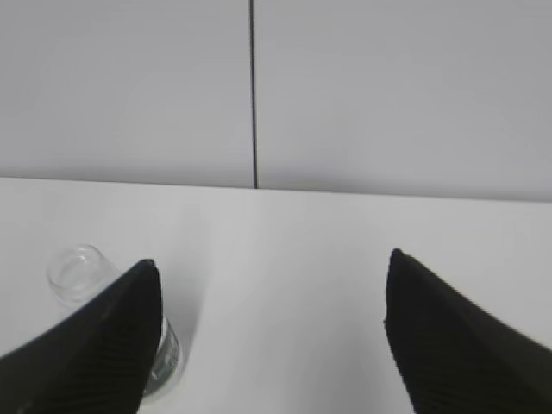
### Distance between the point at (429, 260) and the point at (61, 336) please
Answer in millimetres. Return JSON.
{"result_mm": 398}

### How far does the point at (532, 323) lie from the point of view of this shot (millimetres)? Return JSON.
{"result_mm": 384}

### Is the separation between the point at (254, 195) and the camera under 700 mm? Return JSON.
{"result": true}

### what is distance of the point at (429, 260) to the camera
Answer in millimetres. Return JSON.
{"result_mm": 426}

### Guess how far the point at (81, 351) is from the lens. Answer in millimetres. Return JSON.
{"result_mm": 75}

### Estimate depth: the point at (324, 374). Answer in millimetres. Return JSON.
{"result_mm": 356}

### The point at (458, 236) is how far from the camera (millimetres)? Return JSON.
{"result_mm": 444}

